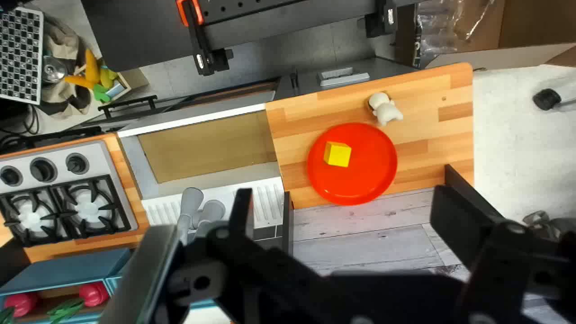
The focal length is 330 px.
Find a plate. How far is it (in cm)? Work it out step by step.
Pixel: (368, 161)
Edge pixels: (306, 164), (397, 164)
Size in the image = 397 - 306 = 91 px
Actual size: about 18.7 cm
Depth = focal length * actual size / size in the image = 330 * 18.7 / 91 = 67.8 cm
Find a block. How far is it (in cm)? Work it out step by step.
Pixel: (338, 154)
Edge pixels: (324, 152), (350, 156)
Size in the image = sqrt((350 - 324)^2 + (156 - 152)^2) = 26 px
Actual size: about 5.4 cm
Depth = focal length * actual size / size in the image = 330 * 5.4 / 26 = 68.5 cm
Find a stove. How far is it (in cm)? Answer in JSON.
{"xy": [63, 198], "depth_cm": 75.4}
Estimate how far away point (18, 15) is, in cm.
95.0
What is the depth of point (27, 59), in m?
0.989
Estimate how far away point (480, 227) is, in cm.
12.5
